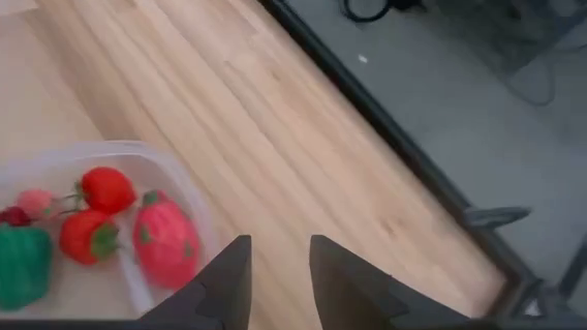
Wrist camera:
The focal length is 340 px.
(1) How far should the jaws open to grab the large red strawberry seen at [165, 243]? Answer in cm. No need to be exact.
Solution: Something like 5 cm.
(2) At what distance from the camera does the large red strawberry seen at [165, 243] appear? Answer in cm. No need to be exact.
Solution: The large red strawberry seen at [165, 243] sits about 24 cm away.
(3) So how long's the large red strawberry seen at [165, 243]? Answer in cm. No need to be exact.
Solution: Probably 7 cm.
